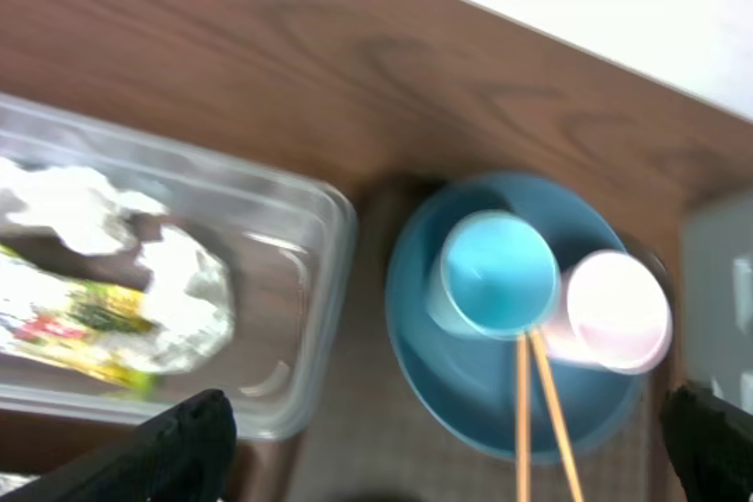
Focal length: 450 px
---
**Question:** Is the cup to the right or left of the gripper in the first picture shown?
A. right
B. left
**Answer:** A.

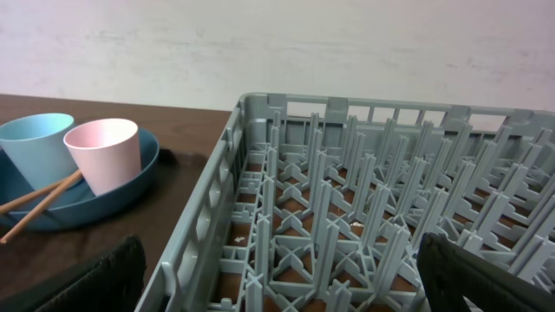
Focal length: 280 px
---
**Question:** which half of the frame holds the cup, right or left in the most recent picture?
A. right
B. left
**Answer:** B.

